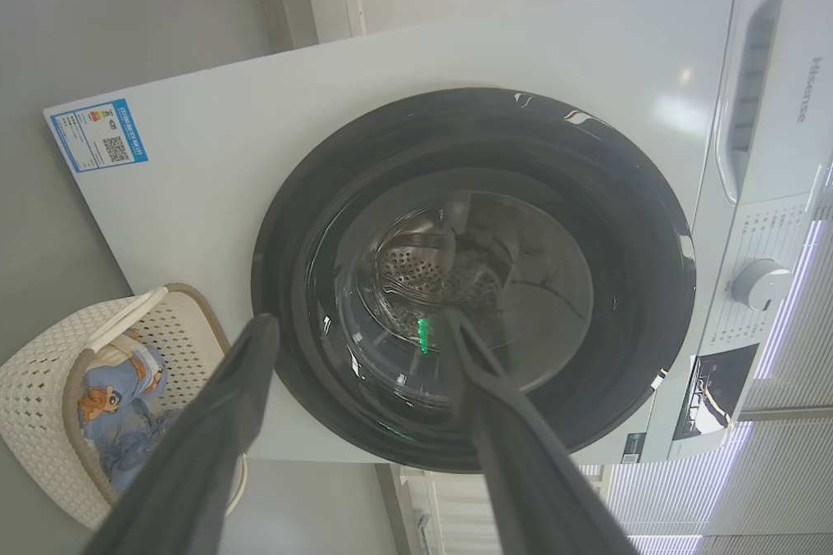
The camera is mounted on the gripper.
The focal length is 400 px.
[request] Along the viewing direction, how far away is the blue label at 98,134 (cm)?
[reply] Around 43.7cm
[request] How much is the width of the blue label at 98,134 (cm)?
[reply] Around 6.7cm
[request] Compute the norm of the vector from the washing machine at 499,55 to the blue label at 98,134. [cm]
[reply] Around 42.6cm
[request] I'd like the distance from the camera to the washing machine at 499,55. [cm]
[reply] Around 34.8cm
